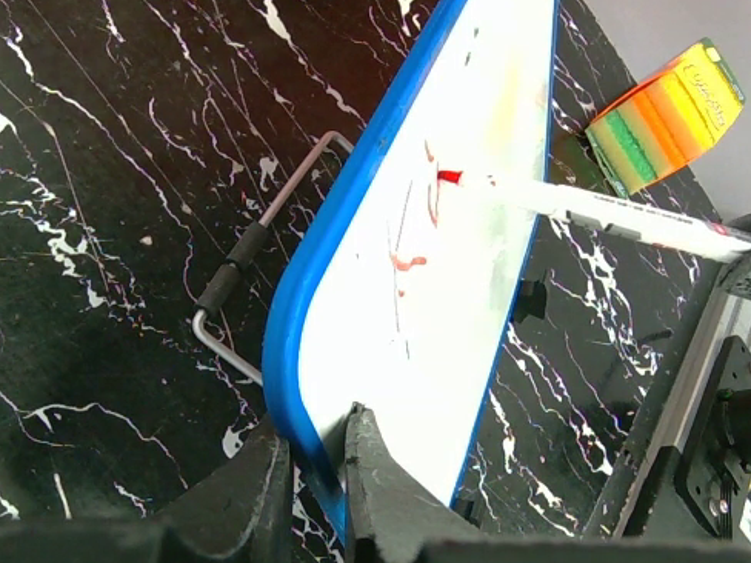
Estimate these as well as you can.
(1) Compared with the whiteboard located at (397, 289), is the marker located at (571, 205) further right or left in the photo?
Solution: Right.
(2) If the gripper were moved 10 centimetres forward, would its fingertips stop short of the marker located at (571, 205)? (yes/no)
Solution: No.
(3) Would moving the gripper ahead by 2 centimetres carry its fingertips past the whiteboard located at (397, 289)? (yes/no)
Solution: No.
